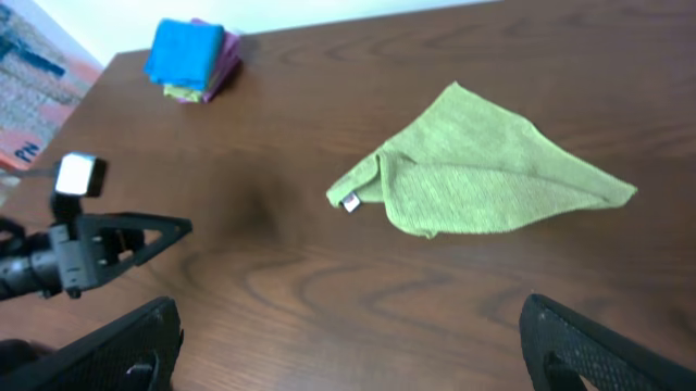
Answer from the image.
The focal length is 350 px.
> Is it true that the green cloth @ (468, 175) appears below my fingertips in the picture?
No.
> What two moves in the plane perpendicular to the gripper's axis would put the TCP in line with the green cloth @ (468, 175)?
The gripper should go 156 mm right and 95 mm down.
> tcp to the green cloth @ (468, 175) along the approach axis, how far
352 mm from the fingertips.
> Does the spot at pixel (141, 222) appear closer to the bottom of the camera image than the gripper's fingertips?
No.
